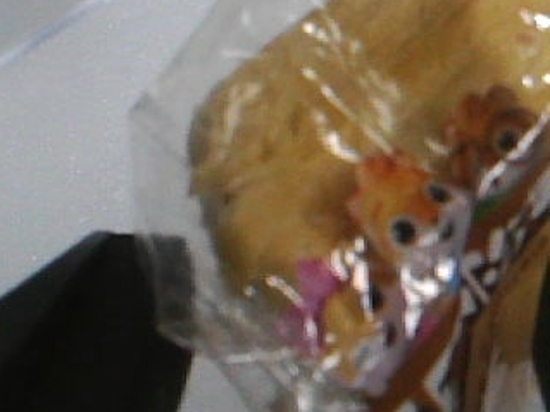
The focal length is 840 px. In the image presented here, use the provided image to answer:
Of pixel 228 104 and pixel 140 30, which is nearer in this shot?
pixel 228 104

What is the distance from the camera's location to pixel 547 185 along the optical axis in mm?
108

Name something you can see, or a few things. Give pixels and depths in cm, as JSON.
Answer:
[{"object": "bread", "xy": [414, 247], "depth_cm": 9.7}]

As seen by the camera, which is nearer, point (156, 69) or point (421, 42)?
point (421, 42)

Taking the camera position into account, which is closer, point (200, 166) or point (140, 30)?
point (200, 166)

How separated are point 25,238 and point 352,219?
0.803 feet

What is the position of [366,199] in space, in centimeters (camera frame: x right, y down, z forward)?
(1.1, -0.1, 10.0)

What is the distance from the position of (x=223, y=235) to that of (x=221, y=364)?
0.019 meters

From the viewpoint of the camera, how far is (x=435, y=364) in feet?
0.331

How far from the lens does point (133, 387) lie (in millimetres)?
92

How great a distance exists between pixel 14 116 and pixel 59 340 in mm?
273

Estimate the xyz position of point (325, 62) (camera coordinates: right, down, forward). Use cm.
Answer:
(0.7, -1.9, 11.3)

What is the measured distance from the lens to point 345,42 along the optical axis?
0.115 metres

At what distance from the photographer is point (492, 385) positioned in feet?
0.379

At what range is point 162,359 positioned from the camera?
10.4 centimetres

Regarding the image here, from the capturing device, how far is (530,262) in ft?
0.362

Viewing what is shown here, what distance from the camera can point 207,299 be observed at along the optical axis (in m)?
0.103

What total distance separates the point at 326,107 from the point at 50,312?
0.041 metres
